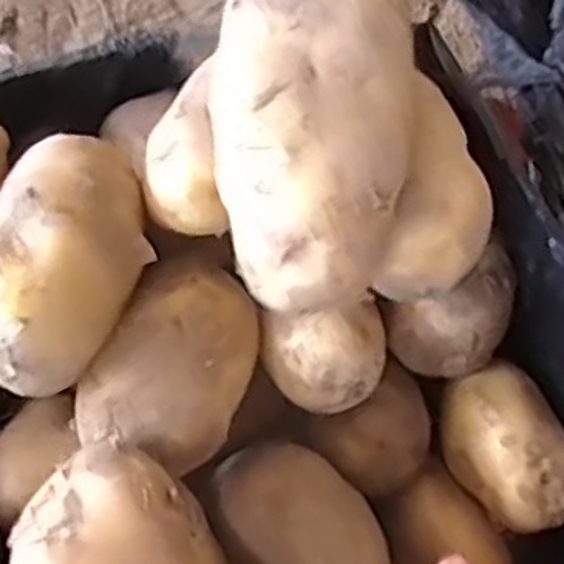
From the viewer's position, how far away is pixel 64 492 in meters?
0.36

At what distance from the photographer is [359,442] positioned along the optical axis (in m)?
0.47

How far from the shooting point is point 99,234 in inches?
16.05

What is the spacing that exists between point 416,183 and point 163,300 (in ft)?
0.44

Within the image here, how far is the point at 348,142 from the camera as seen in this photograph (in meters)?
0.37

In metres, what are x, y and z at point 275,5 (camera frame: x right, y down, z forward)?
(-0.002, -0.124, 0.391)

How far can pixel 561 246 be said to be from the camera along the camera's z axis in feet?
1.42

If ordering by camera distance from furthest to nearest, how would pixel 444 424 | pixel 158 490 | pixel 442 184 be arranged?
pixel 444 424
pixel 442 184
pixel 158 490

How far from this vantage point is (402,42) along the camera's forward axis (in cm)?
40.2

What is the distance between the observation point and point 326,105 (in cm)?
37.4

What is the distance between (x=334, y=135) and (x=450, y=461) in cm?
20.3

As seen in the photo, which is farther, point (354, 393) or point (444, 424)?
point (444, 424)

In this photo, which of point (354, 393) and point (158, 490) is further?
point (354, 393)

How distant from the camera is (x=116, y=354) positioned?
16.59 inches

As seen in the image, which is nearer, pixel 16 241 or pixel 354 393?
pixel 16 241

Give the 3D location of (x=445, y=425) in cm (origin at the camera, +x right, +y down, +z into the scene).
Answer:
(8.4, 7.3, 49.4)

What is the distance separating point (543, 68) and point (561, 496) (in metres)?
0.24

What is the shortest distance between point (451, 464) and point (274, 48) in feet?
0.78

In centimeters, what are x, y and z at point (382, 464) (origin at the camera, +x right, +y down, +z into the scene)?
(4.9, 8.9, 46.8)

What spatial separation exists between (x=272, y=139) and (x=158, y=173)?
0.276 ft

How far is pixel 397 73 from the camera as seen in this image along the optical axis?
15.64 inches

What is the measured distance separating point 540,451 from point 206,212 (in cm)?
19.8

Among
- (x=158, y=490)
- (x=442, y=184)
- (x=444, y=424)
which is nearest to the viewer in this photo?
(x=158, y=490)
